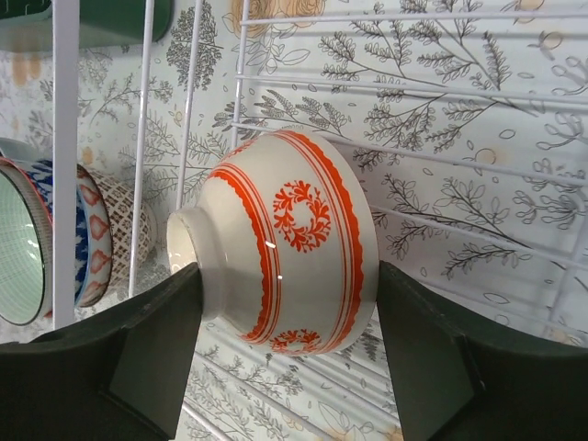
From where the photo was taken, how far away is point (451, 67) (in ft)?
0.582

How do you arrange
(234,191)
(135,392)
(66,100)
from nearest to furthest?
(135,392)
(234,191)
(66,100)

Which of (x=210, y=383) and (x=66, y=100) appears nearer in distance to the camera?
(x=66, y=100)

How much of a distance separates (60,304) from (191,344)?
104 millimetres

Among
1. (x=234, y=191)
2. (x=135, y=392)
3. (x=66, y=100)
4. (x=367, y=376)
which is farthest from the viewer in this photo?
(x=367, y=376)

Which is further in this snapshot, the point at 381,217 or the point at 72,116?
the point at 381,217

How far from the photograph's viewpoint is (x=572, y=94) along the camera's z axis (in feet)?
0.503

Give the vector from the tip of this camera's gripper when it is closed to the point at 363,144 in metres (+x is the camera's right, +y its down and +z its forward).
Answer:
(0.040, -0.064, 0.054)

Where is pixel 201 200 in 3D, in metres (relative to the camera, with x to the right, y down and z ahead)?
(-0.040, -0.010, 0.157)

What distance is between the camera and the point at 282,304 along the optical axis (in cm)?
13.4

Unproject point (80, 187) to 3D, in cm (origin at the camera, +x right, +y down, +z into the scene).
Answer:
(-14.4, -2.5, 24.2)

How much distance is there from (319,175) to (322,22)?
0.121 meters

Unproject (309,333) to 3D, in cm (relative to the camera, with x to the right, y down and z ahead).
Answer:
(0.6, 4.3, 14.1)

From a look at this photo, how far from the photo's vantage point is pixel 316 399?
247 mm

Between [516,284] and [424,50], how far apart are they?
0.125 metres

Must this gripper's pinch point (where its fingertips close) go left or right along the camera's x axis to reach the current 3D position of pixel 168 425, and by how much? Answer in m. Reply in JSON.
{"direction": "left", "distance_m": 0.036}

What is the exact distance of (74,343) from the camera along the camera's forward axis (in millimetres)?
69

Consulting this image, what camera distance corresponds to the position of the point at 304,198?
13.8 centimetres

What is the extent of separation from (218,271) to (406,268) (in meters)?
0.112

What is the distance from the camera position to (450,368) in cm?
7.7

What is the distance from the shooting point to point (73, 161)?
0.173 m

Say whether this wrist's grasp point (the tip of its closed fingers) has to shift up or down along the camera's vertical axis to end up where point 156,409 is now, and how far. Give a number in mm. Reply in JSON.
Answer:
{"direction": "down", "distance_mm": 31}

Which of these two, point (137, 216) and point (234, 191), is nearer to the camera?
point (234, 191)

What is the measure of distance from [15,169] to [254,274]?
0.197 m

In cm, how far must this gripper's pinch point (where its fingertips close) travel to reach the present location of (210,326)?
17.3

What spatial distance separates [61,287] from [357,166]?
0.566 ft

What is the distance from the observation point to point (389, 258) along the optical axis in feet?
0.677
